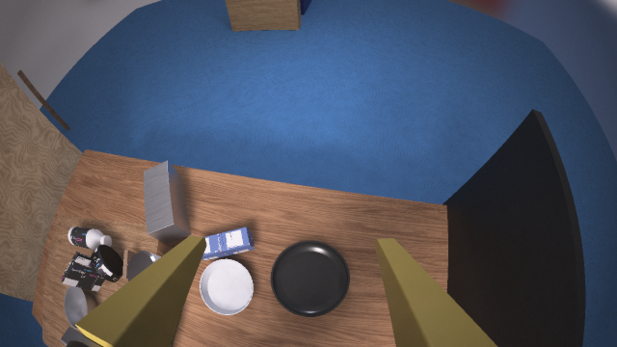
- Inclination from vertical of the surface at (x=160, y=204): 90°
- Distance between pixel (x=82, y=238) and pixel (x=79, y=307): 0.191 m
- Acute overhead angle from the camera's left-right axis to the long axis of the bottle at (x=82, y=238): 2°
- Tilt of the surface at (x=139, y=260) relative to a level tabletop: 0°
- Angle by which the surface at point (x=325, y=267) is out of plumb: 90°
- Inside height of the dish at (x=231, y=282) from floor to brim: 0.018 m
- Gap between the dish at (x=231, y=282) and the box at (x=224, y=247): 0.010 m
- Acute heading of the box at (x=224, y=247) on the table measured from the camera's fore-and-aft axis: 77°
